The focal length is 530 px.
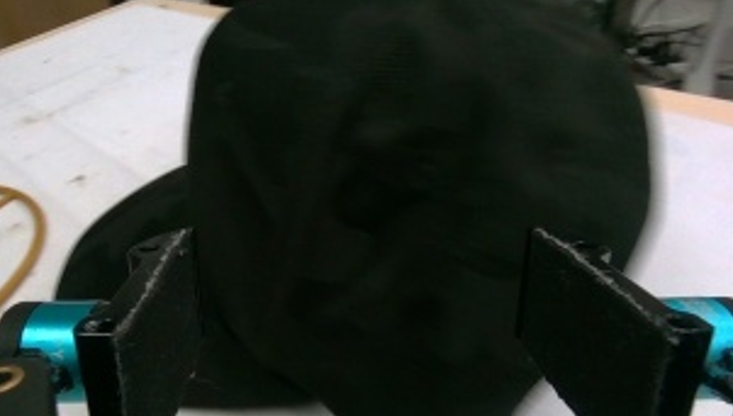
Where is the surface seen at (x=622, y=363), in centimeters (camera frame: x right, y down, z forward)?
(3.6, 2.3, 7.9)

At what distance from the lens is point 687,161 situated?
29.7 centimetres

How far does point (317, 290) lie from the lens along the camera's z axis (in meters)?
0.149

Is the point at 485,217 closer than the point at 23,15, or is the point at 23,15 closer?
the point at 485,217

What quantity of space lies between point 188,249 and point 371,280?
6.4 centimetres

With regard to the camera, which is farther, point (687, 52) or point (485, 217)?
point (687, 52)

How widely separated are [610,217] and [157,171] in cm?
25.5

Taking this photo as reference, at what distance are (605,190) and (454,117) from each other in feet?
0.160

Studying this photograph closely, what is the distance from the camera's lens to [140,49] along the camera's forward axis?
0.494 metres

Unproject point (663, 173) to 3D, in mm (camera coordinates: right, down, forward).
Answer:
(151, -17, 291)

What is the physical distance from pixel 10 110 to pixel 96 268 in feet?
0.870

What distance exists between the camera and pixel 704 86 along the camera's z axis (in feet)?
5.717

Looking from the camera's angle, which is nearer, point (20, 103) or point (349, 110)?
point (349, 110)

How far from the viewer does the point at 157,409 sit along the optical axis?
0.242 ft

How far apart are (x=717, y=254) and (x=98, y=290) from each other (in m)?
0.266

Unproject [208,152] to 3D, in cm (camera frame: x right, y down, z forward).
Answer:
(-5.1, -1.8, 16.7)

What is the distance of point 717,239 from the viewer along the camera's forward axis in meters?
0.249

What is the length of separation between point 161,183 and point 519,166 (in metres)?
0.207

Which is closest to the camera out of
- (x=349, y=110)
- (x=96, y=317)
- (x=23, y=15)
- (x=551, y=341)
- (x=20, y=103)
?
(x=96, y=317)

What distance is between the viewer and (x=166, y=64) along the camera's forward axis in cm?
45.8

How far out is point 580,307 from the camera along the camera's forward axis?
3.50 inches

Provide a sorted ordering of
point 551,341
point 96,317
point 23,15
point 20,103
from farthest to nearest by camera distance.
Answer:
1. point 23,15
2. point 20,103
3. point 551,341
4. point 96,317

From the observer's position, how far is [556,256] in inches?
3.76
